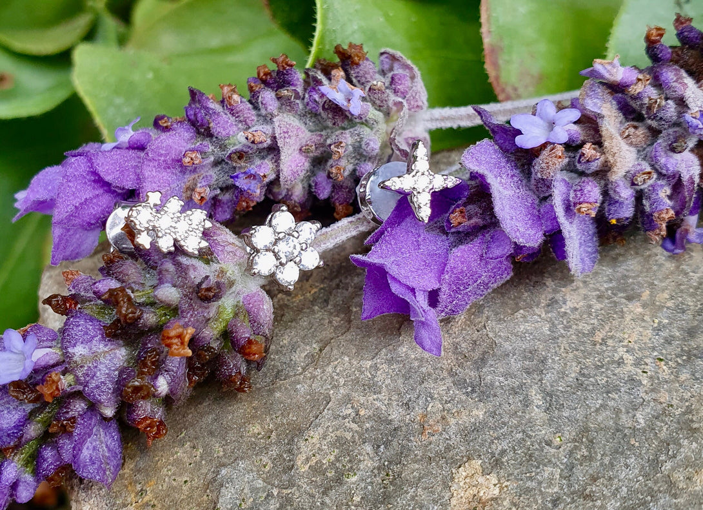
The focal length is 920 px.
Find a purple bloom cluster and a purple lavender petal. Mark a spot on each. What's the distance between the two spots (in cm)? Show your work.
Purple bloom cluster: pixel (243, 148), depth ≈ 10.1 cm
Purple lavender petal: pixel (93, 359), depth ≈ 9.1 cm
Gap in the image plane ≈ 2.6 cm
Depth gap = 10.1 - 9.1 = 1.0 cm
Straight-line distance = √(gap in the image plane² + depth gap²) = √(2.6² + 1.0²) = 2.8 cm
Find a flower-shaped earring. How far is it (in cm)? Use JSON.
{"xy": [282, 247], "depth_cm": 9.9}
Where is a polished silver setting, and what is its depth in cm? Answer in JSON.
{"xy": [167, 225], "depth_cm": 9.4}
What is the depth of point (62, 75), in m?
0.137
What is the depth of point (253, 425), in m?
0.099
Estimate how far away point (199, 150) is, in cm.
10.2
